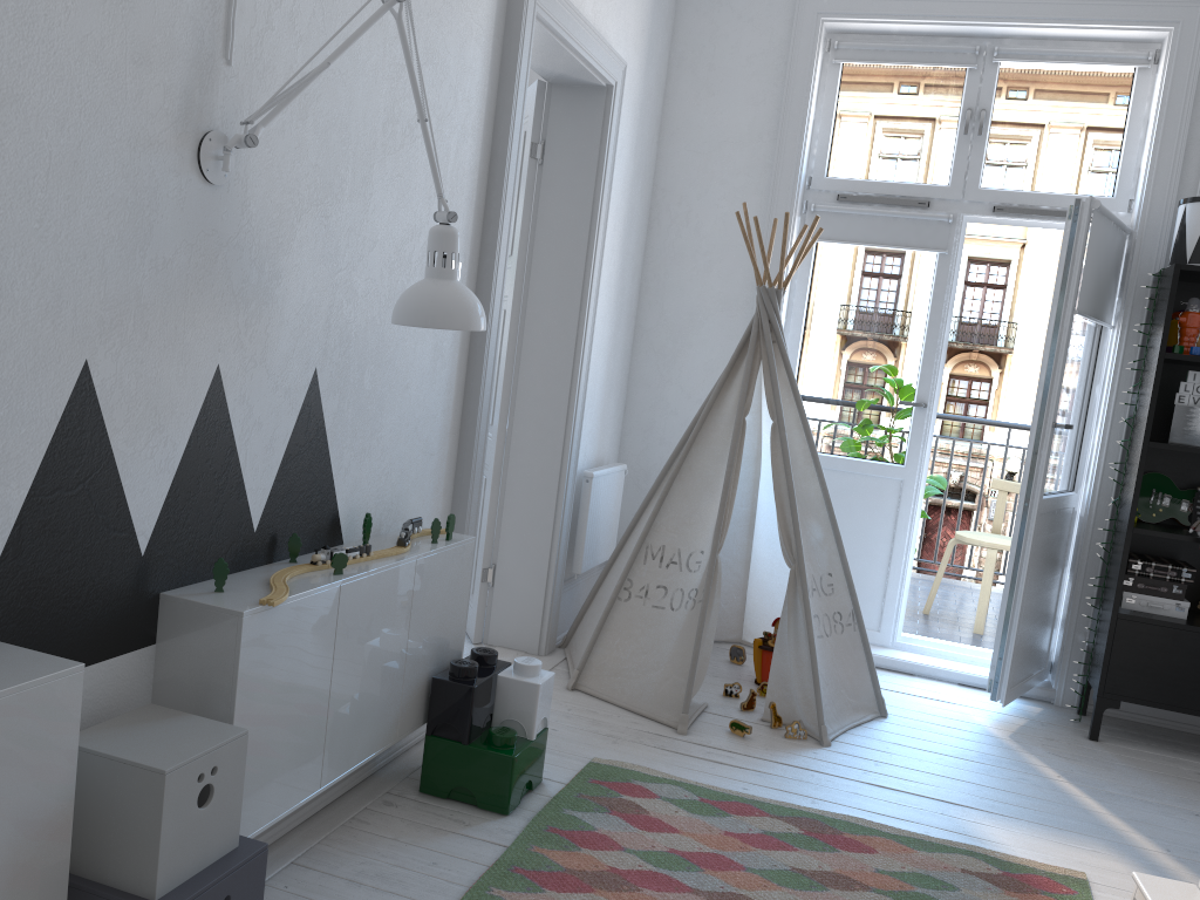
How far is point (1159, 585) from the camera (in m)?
3.727
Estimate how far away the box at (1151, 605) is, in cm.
375.9
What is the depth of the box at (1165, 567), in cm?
374.7
